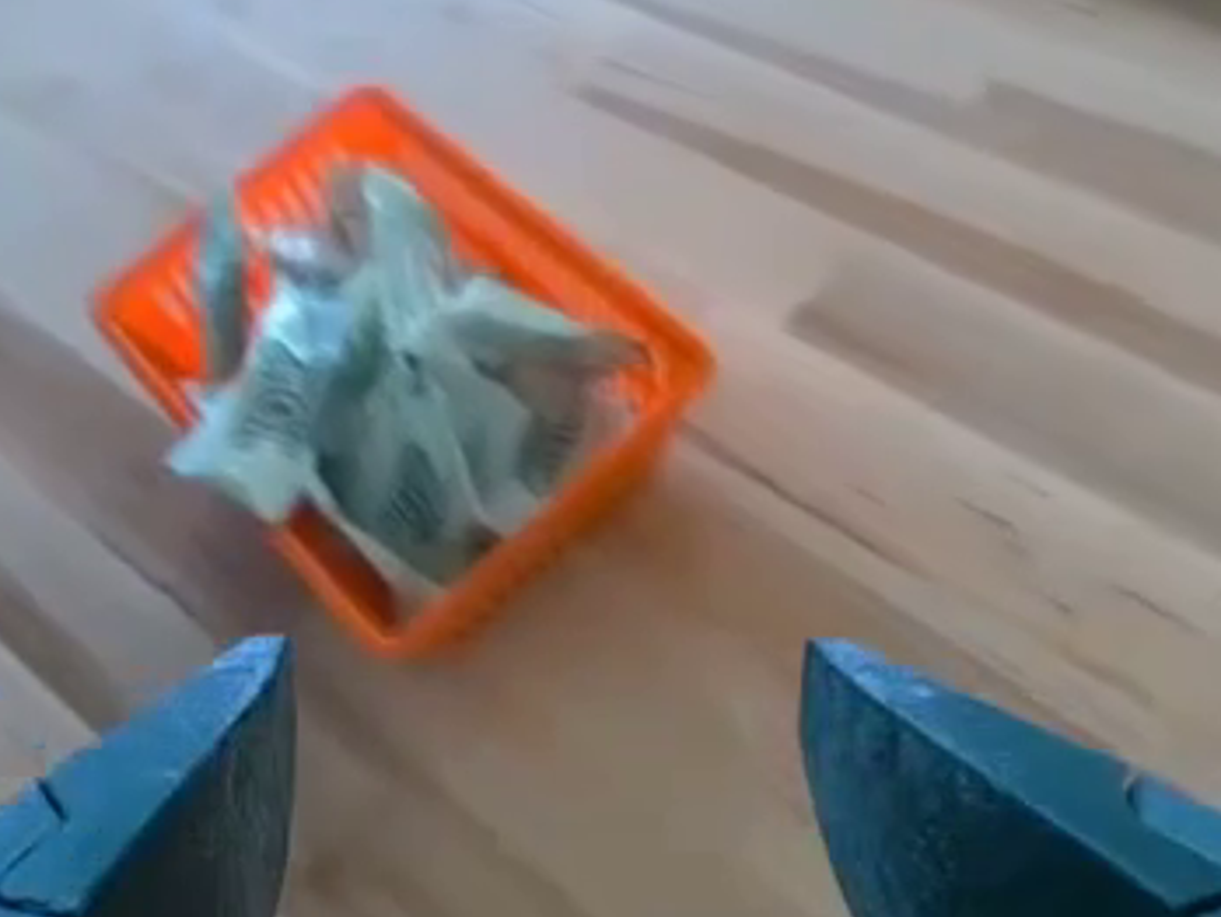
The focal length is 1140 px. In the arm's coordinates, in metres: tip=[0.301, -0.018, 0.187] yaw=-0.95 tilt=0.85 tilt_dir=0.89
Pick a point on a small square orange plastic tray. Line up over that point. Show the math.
Small square orange plastic tray: pixel (362, 131)
Going straight down, the gripper lands at: (732, 901)
Error right in the picture ≈ -0.085 m
Error up in the picture ≈ 0.223 m
Picture right, in the arm's axes = (cos(yaw), sin(yaw)) = (cos(-0.95), sin(-0.95)) = (0.582, -0.813)
Picture up, in the arm's axes = (-sin(yaw), cos(yaw)) = (0.813, 0.582)
Move = error right × picture right + error up × picture up = -0.085 × (0.582, -0.813) + 0.223 × (0.813, 0.582) = (0.132, 0.199) m
Goal = tip + move = (0.301, -0.018) + (0.132, 0.199) = (0.433, 0.181) m
Distance to move = √(0.132² + 0.199²) = 0.239 m
Lined up to begin with (within 0.02 m)? 0.239 ≥ 0.02, so no
